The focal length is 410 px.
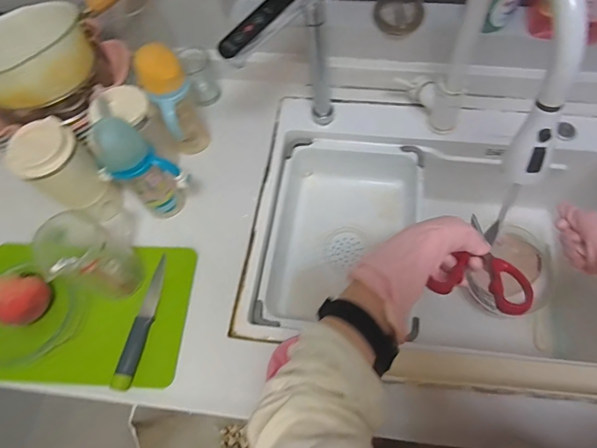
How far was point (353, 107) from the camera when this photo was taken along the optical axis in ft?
2.533

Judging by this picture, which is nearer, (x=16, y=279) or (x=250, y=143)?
(x=16, y=279)

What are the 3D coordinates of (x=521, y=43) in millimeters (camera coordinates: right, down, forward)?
(369, -299, 658)

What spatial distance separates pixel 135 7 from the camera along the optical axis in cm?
73.0

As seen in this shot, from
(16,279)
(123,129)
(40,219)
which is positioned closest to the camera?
(123,129)

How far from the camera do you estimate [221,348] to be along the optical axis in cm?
60.6

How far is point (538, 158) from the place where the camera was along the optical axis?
43.7cm

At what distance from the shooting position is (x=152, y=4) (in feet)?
2.283

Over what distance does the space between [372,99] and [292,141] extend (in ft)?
0.556

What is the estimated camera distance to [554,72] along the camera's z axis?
0.378 metres

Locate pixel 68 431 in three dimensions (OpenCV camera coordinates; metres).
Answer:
(-0.938, 0.853, 1.789)

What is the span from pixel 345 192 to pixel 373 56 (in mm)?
257

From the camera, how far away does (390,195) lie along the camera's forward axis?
80.6cm

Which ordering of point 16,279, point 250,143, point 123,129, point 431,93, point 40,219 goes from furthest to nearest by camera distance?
point 40,219 → point 250,143 → point 431,93 → point 16,279 → point 123,129

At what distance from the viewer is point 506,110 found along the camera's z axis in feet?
2.377

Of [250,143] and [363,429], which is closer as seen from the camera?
[363,429]

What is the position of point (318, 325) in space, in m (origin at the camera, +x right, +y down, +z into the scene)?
(0.018, 0.091, 0.372)

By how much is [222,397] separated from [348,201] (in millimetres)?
433

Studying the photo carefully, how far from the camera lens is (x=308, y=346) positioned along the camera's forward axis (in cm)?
35.0

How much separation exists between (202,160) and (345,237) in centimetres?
30.0

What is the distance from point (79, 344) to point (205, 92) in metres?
0.482

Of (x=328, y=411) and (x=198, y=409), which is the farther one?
(x=198, y=409)

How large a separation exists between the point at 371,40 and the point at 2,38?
578 millimetres
